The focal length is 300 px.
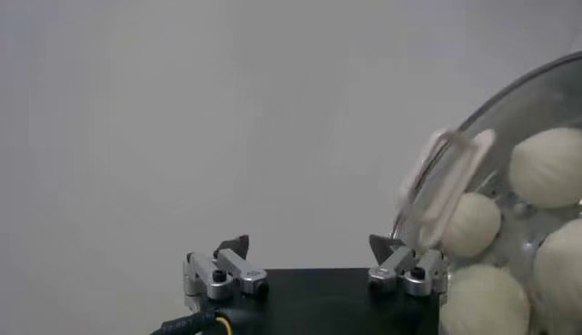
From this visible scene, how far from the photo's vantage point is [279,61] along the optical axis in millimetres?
611

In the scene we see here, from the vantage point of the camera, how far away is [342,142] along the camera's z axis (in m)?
0.608

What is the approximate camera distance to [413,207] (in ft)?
1.281

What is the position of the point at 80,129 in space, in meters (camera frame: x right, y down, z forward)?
(-0.423, -0.080, 0.586)

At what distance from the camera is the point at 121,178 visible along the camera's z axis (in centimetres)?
58.6

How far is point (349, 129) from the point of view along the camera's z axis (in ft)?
1.999

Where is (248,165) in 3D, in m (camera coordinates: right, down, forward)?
(-0.090, -0.010, 0.599)

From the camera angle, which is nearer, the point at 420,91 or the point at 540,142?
the point at 540,142

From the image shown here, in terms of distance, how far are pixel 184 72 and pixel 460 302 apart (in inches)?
23.35

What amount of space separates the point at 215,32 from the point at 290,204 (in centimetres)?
38.2

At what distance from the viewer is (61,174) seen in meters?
0.580

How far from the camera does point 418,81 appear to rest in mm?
619

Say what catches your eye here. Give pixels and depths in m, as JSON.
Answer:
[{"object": "baozi", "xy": [549, 163], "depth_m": 0.258}]

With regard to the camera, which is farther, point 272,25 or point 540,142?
point 272,25

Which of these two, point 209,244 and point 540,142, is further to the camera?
point 209,244

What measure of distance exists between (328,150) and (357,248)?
20.4 centimetres

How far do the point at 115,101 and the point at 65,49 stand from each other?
141mm

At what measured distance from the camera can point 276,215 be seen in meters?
0.597
